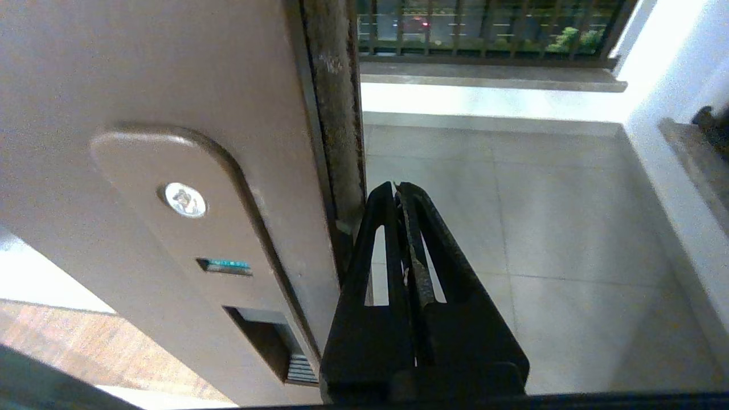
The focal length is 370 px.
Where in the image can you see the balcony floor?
(547, 228)

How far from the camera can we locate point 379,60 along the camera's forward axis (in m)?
1.77
